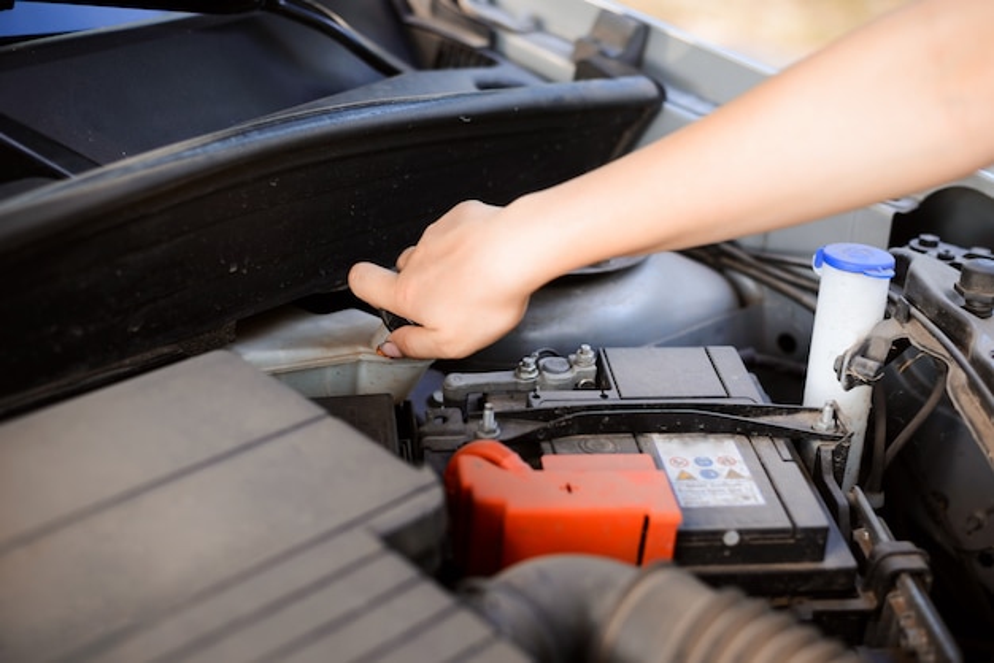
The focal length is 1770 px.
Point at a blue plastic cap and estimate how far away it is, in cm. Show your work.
Pixel: (856, 260)
Opposite edges: (815, 254), (893, 265)
Apparent span = √((893 − 815)² + (265 − 254)²) = 79 px
Physical span ≈ 4.9 cm
Distance = focal length × physical span ÷ apparent span = 1770 × 4.9 ÷ 79 = 109.8 cm
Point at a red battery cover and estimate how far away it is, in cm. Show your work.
Pixel: (556, 508)
Opposite edges: (448, 505), (678, 511)
Apparent span = √((678 − 448)² + (511 − 505)²) = 230 px
Physical span ≈ 12.3 cm
Distance = focal length × physical span ÷ apparent span = 1770 × 12.3 ÷ 230 = 94.7 cm
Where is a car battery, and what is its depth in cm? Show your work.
Pixel: (696, 459)
Opposite edges: (461, 379), (855, 563)
Apparent span = √((855 − 461)² + (563 − 379)²) = 435 px
Physical span ≈ 25.8 cm
Distance = focal length × physical span ÷ apparent span = 1770 × 25.8 ÷ 435 = 105.0 cm
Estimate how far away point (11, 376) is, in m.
0.952
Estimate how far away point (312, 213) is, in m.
1.114
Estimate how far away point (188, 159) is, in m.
1.014
